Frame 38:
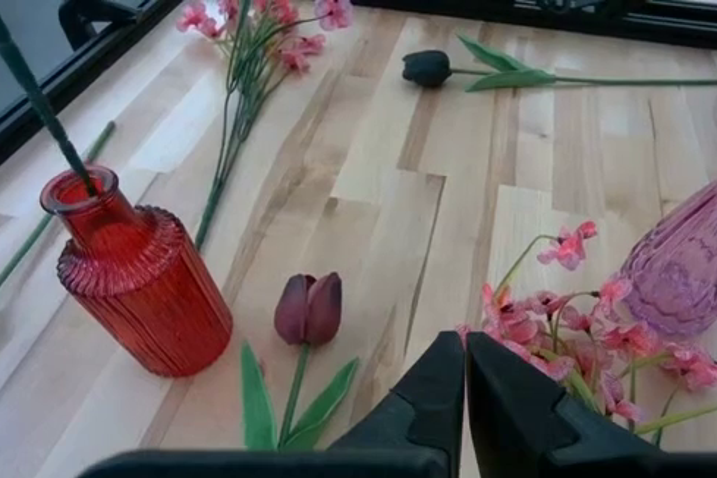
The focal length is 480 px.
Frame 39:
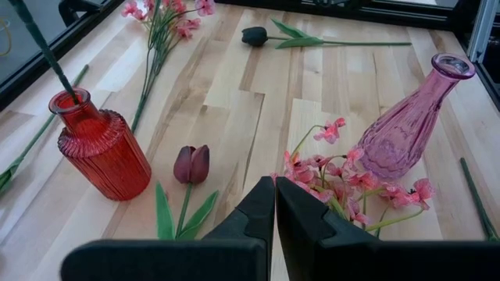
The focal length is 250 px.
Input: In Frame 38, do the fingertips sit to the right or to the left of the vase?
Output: right
